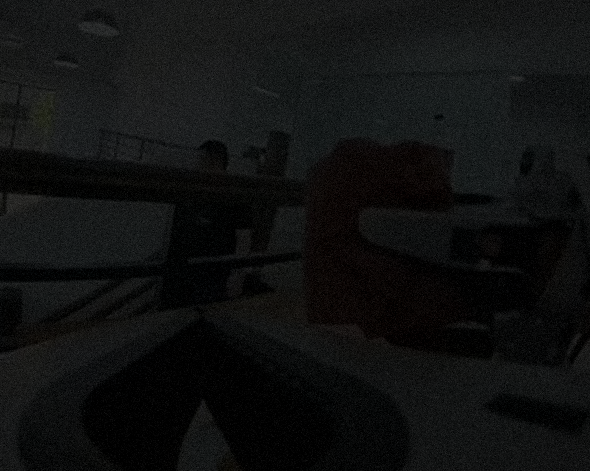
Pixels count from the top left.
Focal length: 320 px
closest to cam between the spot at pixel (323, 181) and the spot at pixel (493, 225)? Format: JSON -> {"estimate": "spot at pixel (493, 225)"}
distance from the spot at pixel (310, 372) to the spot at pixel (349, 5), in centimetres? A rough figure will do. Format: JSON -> {"estimate_cm": 279}
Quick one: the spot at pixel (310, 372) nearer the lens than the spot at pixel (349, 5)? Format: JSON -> {"estimate": true}
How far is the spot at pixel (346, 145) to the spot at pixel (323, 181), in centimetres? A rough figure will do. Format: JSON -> {"estimate_cm": 3}
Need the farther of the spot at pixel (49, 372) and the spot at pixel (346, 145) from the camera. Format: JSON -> {"estimate": "spot at pixel (346, 145)"}
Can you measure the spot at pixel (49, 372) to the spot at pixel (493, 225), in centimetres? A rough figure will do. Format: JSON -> {"estimate_cm": 20}
